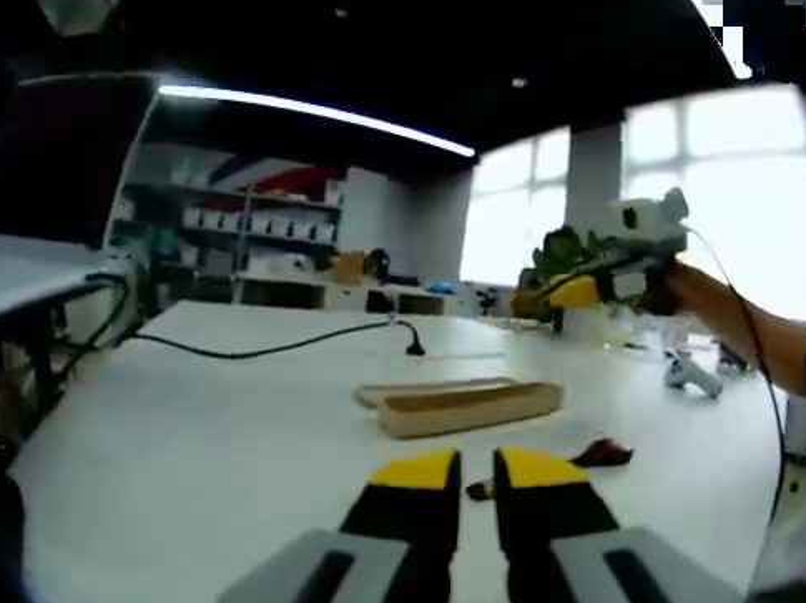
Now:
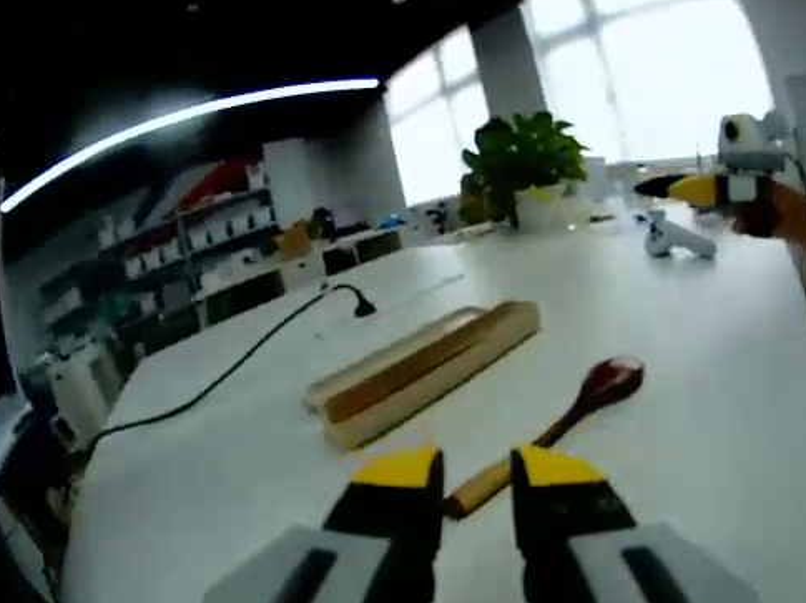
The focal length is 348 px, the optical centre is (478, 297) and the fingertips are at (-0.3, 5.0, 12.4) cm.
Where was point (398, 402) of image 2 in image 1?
[442, 418]
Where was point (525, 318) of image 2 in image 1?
[550, 396]
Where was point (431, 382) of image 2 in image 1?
[470, 414]
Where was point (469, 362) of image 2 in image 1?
[498, 413]
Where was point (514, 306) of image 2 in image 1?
[543, 386]
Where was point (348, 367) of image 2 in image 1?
[396, 385]
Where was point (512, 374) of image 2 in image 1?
[530, 432]
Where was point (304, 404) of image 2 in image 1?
[356, 396]
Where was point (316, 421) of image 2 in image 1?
[368, 409]
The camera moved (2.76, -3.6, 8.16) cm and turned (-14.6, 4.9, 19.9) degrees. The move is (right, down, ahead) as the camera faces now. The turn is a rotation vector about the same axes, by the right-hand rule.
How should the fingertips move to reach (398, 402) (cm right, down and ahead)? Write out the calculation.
Match in image 1: (442, 418)
Lens distortion: small
With the camera's turn undone = (442, 418) rotated by (14.6, -4.9, -19.9) degrees = (442, 337)
Disparity in y = 337 - 402 = -65 px
Pixels from centre = 337 - 297 = 40 px
Depth = (focal length * move down - pixels from centre * move ahead) / disparity = (348 * (-3.6) - 40 * 8.16) / (-65) = (-1252.8 - 326.4) / (-65) = -1579.2 / (-65) = 24.3 cm
Right of the camera ~ -5.9 cm
Down from the camera ~ 7.8 cm
From the fingertips = (right, down, depth) - fingertips = (-5.9, 7.8, 24.3) - (-0.3, 5.0, 12.4) = (-5.6, 2.8, 11.9) cm
Between the fingers? no
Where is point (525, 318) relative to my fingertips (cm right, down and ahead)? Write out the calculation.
Match in image 1: (550, 396)
Lens distortion: too large to triangulate
Depth ~ 34.5 cm
Right of the camera = (x - centre x) * depth / focal length = (525 - 478) * 34.5 / 348 = 4.7 cm
Down from the camera = (y - centre y) * depth / focal length = (318 - 297) * 34.5 / 348 = 2.1 cm
From the fingertips = (right, down, depth) - fingertips = (4.7, 2.1, 34.5) - (-0.3, 5.0, 12.4) = (5.0, -2.9, 22.1) cm
Between the fingers? no
